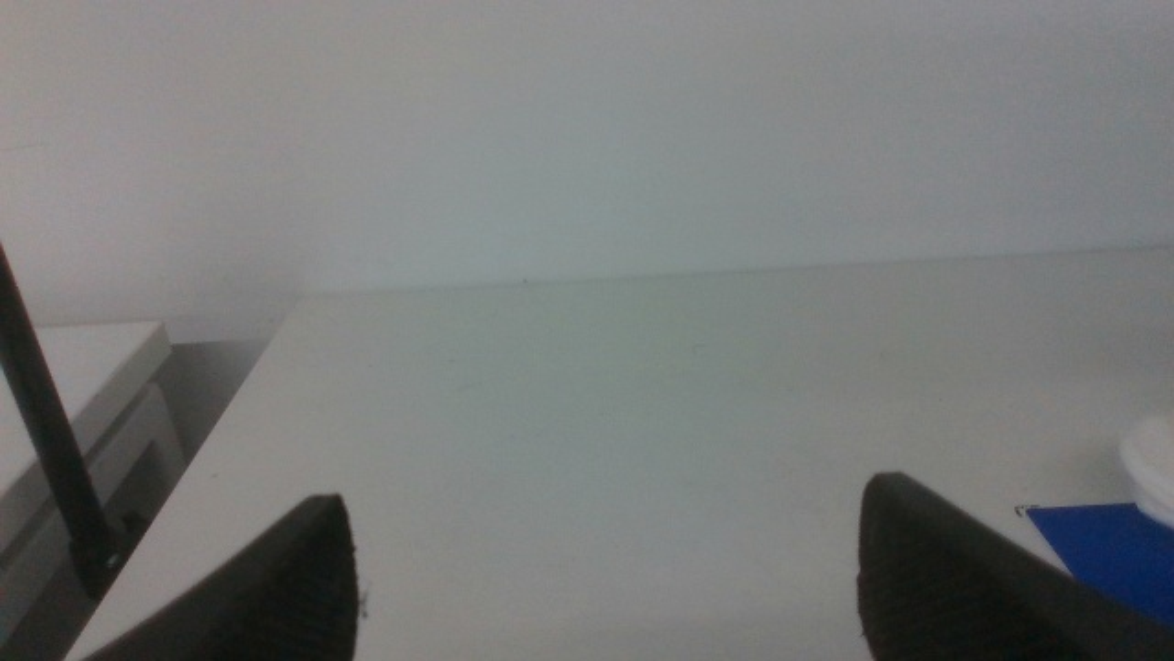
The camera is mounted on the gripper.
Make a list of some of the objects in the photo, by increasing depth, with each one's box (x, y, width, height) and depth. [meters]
blue mat: [1027, 503, 147, 123], 0.348 m
black metal pole: [0, 244, 123, 355], 0.438 m
white cabinet: [0, 323, 185, 321], 0.561 m

